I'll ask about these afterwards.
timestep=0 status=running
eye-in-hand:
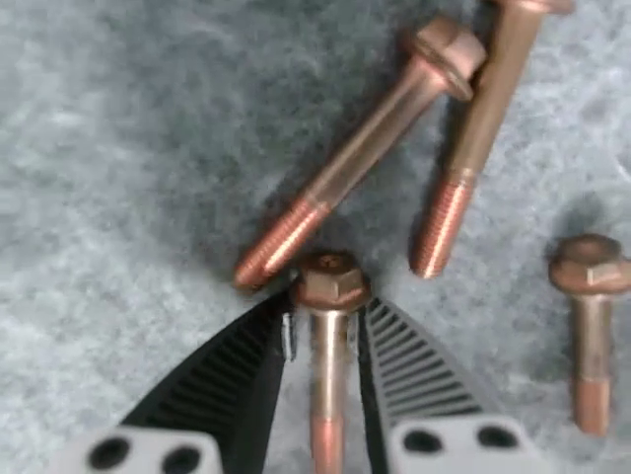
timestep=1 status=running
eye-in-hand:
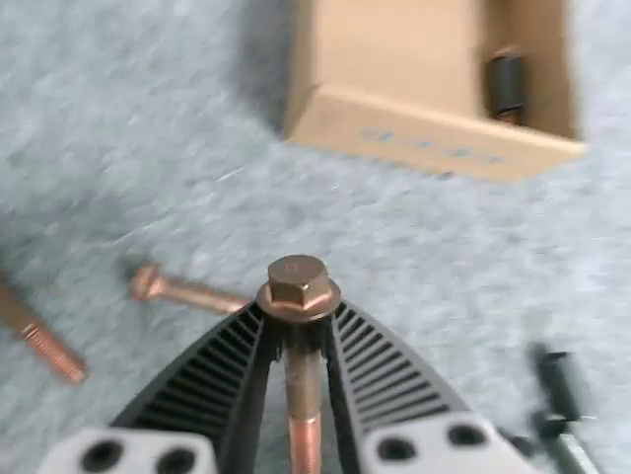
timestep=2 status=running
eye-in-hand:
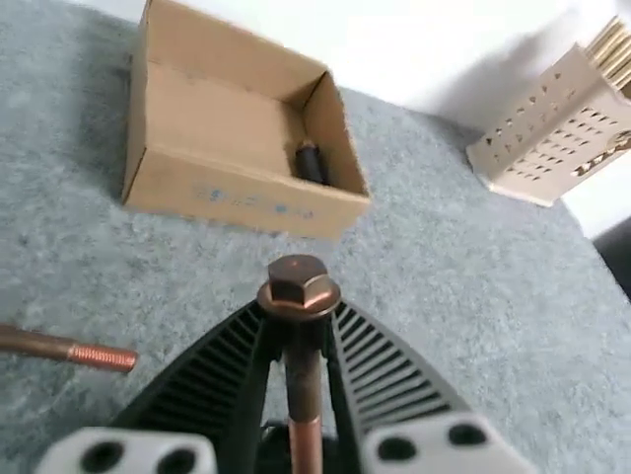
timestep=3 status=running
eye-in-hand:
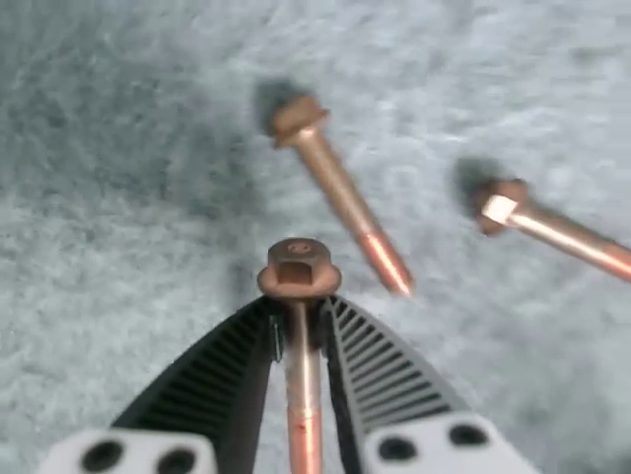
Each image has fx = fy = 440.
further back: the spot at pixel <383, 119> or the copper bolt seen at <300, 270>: The spot at pixel <383, 119>
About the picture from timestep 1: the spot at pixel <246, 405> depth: 93 mm
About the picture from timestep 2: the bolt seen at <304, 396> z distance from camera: 124 mm
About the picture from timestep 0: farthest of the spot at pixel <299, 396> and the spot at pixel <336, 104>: The spot at pixel <299, 396>
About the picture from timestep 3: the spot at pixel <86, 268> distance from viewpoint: 154 mm
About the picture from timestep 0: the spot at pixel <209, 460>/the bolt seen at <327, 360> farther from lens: The bolt seen at <327, 360>
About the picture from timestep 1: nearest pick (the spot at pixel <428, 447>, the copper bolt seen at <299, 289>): The spot at pixel <428, 447>
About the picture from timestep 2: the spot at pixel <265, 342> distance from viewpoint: 111 mm
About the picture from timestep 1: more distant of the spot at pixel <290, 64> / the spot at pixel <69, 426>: The spot at pixel <290, 64>
